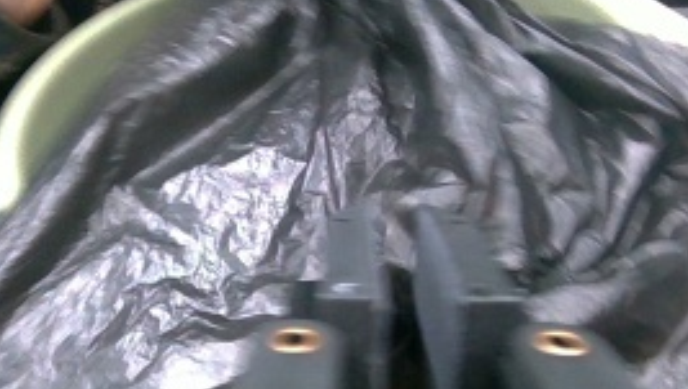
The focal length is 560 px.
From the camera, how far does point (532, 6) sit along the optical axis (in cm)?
23.9

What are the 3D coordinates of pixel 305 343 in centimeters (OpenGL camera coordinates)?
(-0.5, -1.9, -7.0)

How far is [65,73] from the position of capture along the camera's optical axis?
21.2 centimetres

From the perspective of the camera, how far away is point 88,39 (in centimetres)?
22.3

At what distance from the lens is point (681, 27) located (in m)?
0.58

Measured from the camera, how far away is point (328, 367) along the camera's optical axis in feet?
0.21

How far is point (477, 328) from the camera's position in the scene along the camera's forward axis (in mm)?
75

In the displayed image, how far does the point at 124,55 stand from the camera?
23.5 cm

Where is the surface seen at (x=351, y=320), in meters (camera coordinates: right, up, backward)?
(0.001, -0.018, -0.078)

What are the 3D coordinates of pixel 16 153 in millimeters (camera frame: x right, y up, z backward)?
(-105, 13, -178)

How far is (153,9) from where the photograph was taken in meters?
0.24

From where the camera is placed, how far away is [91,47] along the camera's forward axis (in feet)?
0.73
